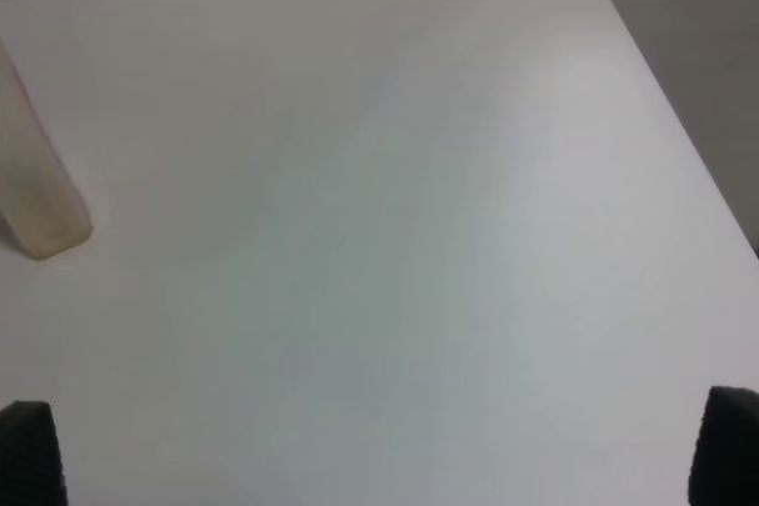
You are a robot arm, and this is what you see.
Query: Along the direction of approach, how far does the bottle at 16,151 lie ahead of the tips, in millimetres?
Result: About 343 mm.
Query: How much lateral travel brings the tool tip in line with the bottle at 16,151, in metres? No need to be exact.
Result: 0.20 m left or so.
